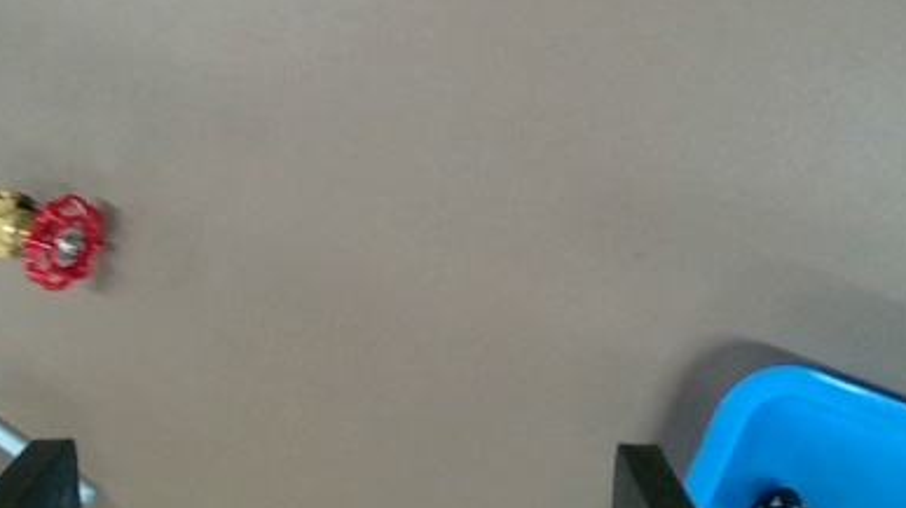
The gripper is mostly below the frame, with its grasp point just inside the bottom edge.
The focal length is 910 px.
(1) Could you work out how far sideways the hand needs to shift to line up with the red handle at x=36, y=237 (centimetres)? Round it. Positive means right.
Solution: -18
